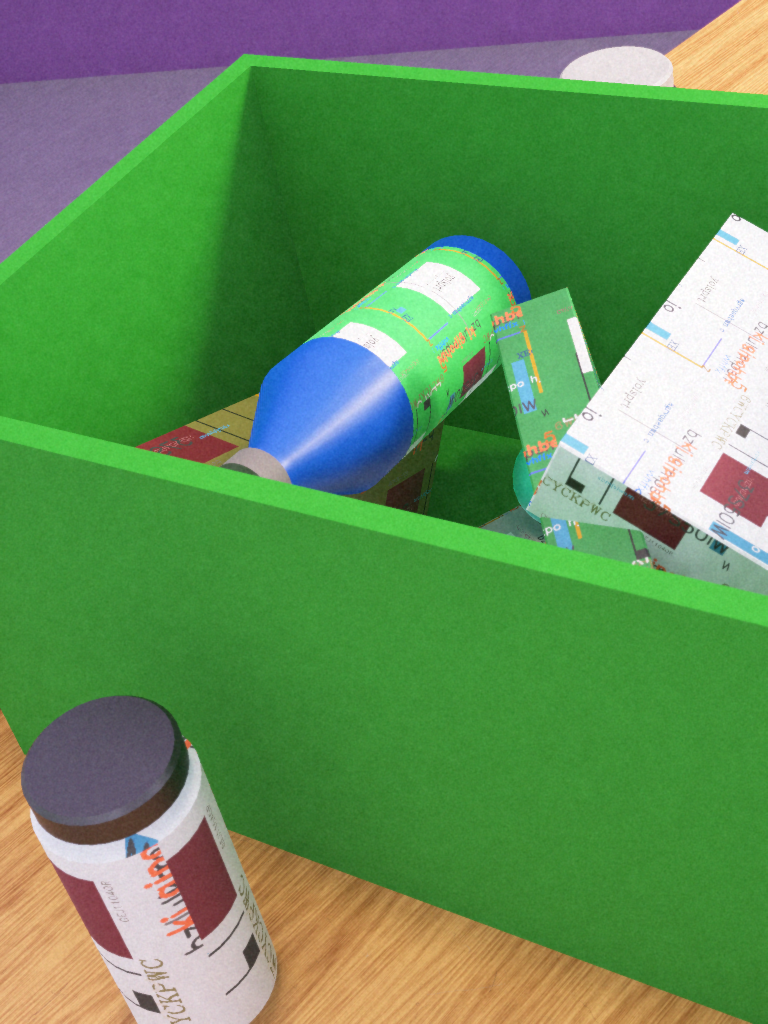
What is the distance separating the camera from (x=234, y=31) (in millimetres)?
3357

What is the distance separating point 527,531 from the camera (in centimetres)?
76.2

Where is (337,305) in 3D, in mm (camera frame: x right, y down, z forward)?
(-26, -116, 844)

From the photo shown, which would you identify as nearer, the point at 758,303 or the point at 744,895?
the point at 744,895

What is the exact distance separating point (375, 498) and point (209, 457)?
0.109 meters

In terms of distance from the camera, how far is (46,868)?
26.74 inches

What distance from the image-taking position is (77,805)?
50.6 centimetres

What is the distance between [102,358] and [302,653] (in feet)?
0.741

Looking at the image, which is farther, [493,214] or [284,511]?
[493,214]

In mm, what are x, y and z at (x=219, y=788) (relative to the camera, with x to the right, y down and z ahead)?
(-72, 121, 655)

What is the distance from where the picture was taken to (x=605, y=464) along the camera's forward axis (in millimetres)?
518

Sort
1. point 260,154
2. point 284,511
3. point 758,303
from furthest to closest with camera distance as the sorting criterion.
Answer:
point 260,154 → point 758,303 → point 284,511

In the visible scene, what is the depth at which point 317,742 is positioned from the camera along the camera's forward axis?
0.586 m

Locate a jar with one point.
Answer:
[149,863]

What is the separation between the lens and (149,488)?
0.526m

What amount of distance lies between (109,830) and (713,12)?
116.40 inches

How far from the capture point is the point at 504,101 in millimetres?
700

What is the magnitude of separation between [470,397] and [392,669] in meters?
0.340
